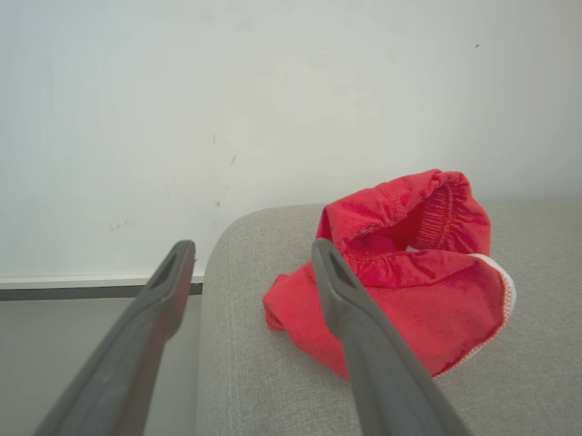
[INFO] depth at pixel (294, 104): 478 mm.
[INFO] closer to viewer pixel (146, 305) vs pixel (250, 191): Pixel (146, 305).
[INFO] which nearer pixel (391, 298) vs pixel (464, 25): Pixel (391, 298).
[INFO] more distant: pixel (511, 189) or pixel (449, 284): Pixel (511, 189).
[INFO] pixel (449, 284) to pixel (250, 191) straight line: 410 mm.
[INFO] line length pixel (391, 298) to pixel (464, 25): 464 mm.
